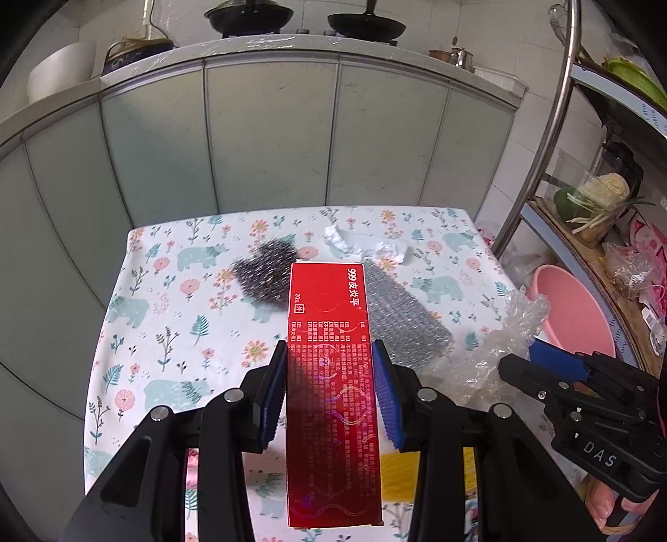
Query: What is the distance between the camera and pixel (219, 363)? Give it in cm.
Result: 19.6 cm
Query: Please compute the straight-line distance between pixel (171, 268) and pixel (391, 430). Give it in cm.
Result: 28.4 cm
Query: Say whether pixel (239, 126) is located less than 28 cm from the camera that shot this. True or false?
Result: false
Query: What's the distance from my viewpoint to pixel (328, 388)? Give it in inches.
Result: 4.2 in
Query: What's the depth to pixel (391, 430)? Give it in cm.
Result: 7.6 cm
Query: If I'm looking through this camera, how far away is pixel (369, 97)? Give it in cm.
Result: 65.4 cm
